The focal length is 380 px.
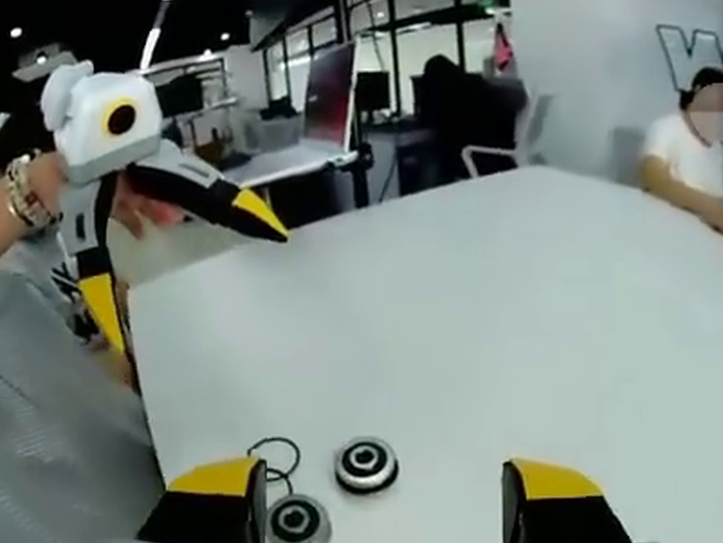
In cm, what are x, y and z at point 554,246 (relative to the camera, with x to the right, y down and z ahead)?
(31.3, -4.2, 56.5)

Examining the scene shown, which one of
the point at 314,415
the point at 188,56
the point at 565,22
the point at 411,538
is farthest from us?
the point at 188,56

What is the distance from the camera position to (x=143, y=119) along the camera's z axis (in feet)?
0.699

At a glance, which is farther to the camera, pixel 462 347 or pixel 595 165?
pixel 595 165

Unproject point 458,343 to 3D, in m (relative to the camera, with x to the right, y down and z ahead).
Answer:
(0.098, 0.073, 0.371)

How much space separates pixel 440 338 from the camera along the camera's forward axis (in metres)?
0.383

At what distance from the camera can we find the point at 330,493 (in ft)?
0.765

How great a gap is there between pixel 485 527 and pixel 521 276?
13.94 inches

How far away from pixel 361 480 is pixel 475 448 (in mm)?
92

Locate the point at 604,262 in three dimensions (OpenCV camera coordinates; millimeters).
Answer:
(370, -14, 498)

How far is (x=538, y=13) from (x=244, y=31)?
13.377 ft

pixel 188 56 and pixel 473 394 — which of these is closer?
pixel 473 394

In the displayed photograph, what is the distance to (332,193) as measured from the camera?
2.278 m

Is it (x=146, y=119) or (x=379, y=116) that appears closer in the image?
(x=146, y=119)

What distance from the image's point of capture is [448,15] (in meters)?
3.059

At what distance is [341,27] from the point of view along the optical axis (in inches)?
29.43

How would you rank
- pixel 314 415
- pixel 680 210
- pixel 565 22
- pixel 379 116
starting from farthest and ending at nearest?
pixel 379 116
pixel 565 22
pixel 680 210
pixel 314 415

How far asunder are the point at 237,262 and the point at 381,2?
164.29 inches

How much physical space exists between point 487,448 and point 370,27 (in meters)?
4.535

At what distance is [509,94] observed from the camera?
211.8 cm

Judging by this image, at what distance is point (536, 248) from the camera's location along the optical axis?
0.560 meters

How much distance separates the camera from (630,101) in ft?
5.551

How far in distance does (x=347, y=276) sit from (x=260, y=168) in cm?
40.2
